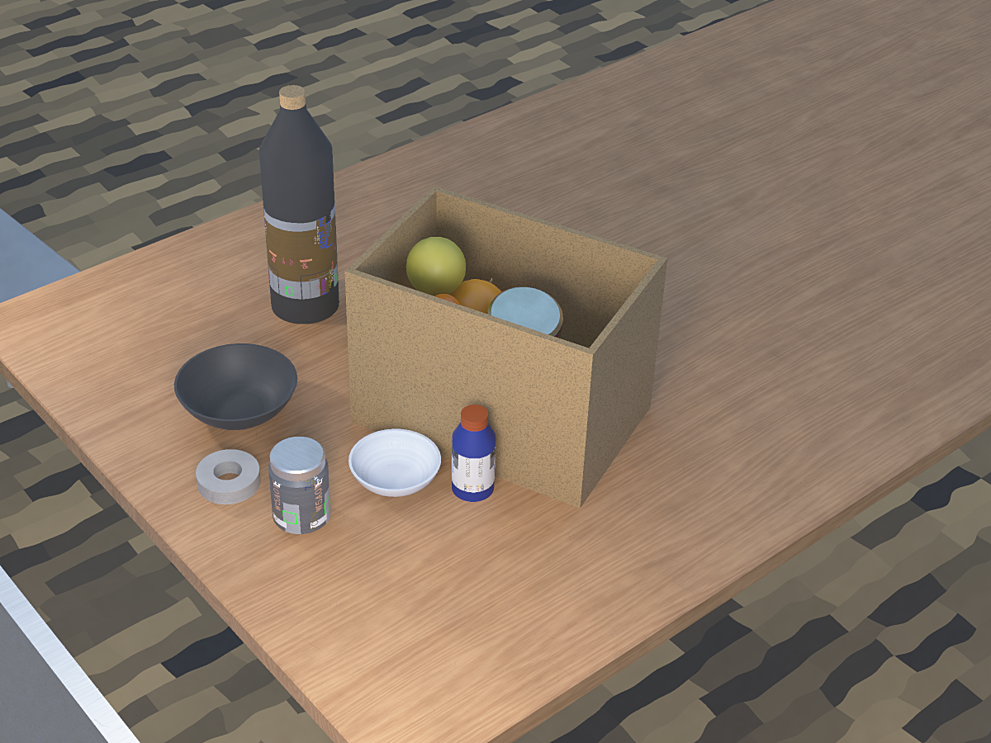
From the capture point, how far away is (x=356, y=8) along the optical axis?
477.5cm

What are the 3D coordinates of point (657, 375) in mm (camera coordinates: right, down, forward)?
(201, 5, 1953)

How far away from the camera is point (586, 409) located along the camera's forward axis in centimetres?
167.5

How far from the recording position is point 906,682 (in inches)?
110.01

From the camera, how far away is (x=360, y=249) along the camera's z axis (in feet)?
7.043

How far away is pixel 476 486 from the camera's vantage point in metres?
1.755

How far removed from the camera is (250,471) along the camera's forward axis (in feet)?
5.809

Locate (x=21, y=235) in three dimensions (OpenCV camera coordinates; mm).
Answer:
(-899, -258, 2992)

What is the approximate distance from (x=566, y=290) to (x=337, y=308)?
1.130 ft

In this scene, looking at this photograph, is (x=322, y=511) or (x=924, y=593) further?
(x=924, y=593)

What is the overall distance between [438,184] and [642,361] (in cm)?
59.3

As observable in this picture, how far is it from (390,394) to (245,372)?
0.211 metres

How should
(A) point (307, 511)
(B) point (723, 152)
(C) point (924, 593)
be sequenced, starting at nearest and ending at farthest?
(A) point (307, 511), (B) point (723, 152), (C) point (924, 593)

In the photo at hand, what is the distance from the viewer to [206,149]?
412.6 cm

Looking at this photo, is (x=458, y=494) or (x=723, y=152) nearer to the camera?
(x=458, y=494)

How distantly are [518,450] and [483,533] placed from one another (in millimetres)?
102

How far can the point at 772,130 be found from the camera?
242.3 centimetres
